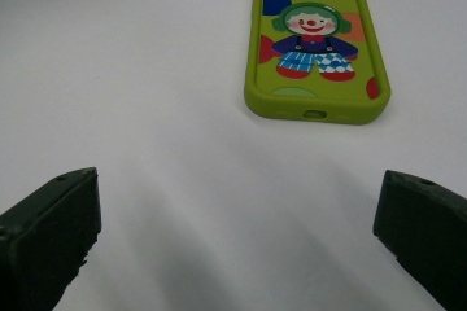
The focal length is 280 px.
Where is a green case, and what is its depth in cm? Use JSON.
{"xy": [317, 80], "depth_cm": 15.3}
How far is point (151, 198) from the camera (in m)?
0.135
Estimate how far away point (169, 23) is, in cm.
20.9
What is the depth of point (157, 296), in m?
0.112
